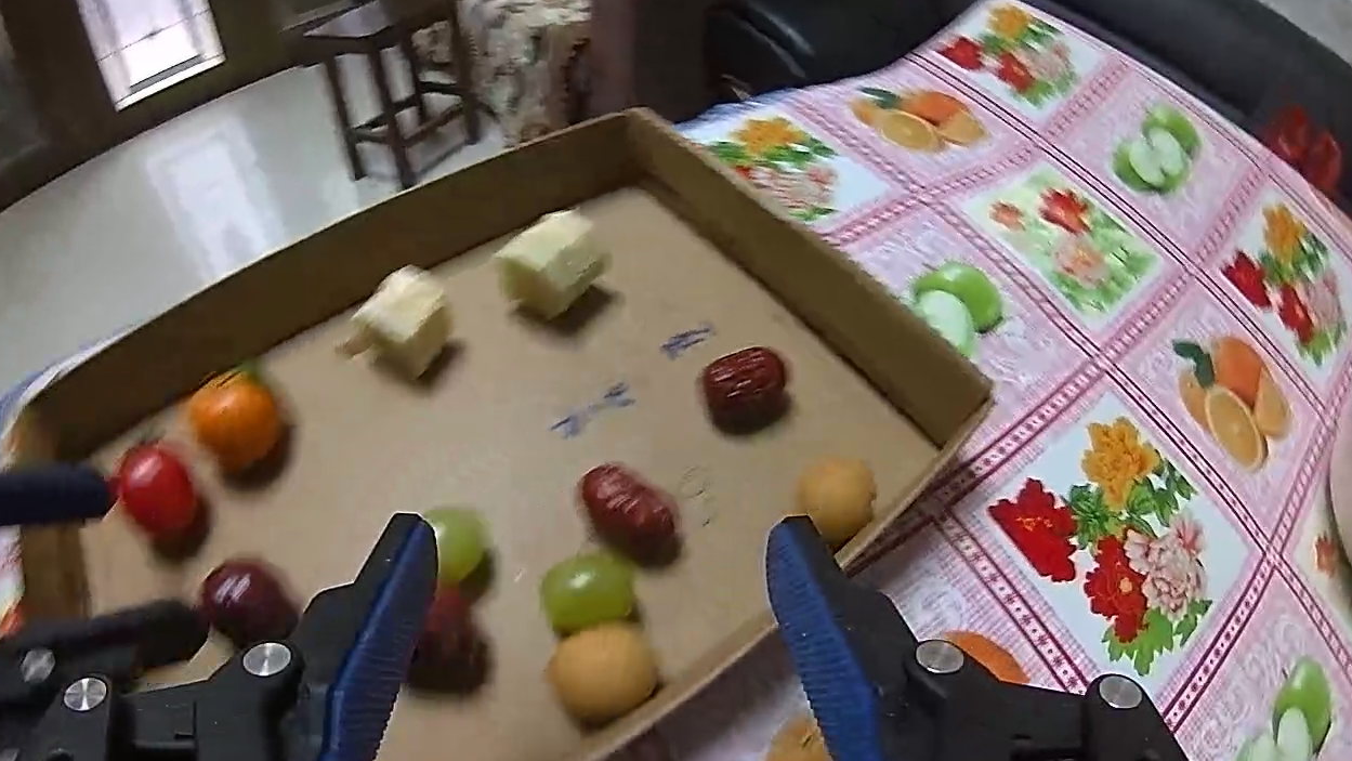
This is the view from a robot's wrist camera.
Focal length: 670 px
Between the wooden stool and the shallow cardboard tray, the more distant from the lens is the wooden stool.
To grasp the wrinkled red date at (x=745, y=383), the gripper must open about 29 mm.
The distance separating the wooden stool at (x=378, y=26) and the shallow cardboard tray at (x=528, y=403) is roughly 1600 mm.
The range from the camera to the wrinkled red date at (x=745, y=383) is 215 mm.
